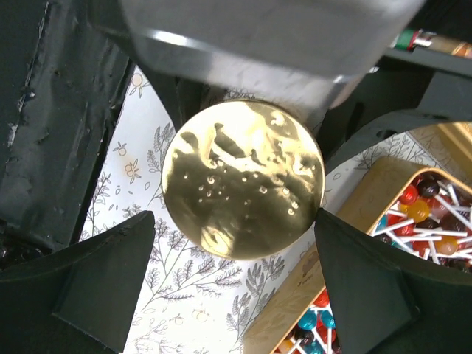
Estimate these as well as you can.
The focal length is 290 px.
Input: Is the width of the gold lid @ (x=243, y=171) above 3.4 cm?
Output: Yes
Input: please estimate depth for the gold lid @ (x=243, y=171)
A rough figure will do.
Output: 14 cm
